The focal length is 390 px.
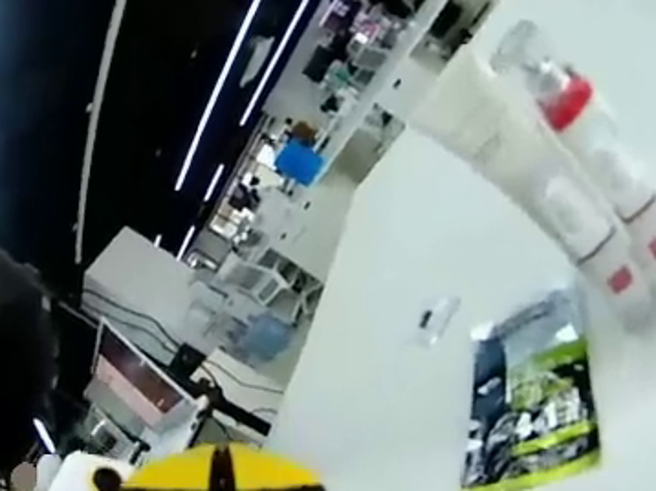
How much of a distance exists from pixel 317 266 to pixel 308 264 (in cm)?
8.0

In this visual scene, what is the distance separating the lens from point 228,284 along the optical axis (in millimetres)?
3948

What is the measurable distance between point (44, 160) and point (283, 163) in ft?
6.559

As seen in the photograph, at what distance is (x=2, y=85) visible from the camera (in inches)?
62.83

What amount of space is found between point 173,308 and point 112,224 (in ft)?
4.821

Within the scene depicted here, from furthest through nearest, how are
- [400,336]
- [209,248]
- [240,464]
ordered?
[209,248] → [400,336] → [240,464]

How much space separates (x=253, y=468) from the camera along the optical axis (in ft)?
0.287

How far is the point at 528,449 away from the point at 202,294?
14.310 ft

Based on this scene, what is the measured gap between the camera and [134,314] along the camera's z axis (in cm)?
417.8

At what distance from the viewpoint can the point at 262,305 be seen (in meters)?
3.811

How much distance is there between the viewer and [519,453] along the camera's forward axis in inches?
8.29

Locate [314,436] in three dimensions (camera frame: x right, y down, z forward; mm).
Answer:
(-8, 263, 489)

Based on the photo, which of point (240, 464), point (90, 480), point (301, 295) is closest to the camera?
point (240, 464)

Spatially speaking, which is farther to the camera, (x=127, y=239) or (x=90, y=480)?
(x=127, y=239)

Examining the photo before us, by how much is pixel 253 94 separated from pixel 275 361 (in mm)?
3978

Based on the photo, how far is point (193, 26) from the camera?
3.387 metres

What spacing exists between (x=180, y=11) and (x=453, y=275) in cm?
372.1

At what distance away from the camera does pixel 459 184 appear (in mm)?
573

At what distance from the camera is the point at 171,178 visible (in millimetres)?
5178

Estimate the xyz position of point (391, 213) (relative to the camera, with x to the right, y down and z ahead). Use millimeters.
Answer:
(135, -68, 806)

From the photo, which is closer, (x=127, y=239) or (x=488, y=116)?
(x=488, y=116)

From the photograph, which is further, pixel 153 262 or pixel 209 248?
pixel 209 248

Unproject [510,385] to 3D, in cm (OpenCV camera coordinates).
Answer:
(14.7, 10.0, 25.9)
